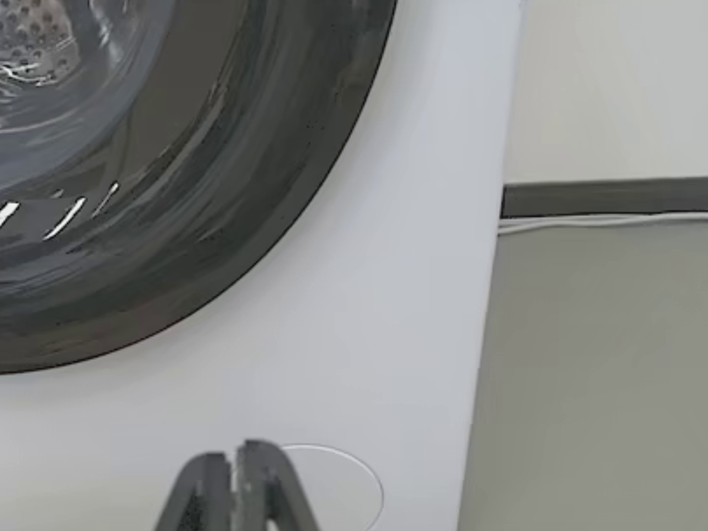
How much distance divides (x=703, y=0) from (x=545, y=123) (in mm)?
192

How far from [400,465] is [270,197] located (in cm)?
24.0

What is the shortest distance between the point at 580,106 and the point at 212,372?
63.7cm

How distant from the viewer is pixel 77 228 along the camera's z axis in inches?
18.52

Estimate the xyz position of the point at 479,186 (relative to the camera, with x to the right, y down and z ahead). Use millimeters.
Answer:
(65, -41, 482)

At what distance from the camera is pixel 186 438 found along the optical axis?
1.901ft

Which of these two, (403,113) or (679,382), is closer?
(403,113)

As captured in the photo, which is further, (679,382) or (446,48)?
(679,382)

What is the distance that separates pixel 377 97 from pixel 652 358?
0.53 m

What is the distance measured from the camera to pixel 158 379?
549 mm

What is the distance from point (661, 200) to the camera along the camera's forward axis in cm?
109.0

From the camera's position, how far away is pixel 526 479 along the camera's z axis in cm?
73.9

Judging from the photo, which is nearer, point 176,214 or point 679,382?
point 176,214

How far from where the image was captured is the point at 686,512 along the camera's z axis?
71.1cm

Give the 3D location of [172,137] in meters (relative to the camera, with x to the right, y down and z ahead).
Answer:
(-0.094, -0.066, 0.444)

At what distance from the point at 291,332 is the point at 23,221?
6.79 inches

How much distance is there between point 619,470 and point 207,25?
521mm

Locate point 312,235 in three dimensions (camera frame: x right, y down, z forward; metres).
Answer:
(-0.024, -0.016, 0.492)

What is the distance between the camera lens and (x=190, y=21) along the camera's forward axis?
42.0cm

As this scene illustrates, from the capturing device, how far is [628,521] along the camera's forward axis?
702mm

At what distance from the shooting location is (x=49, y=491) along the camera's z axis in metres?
0.61
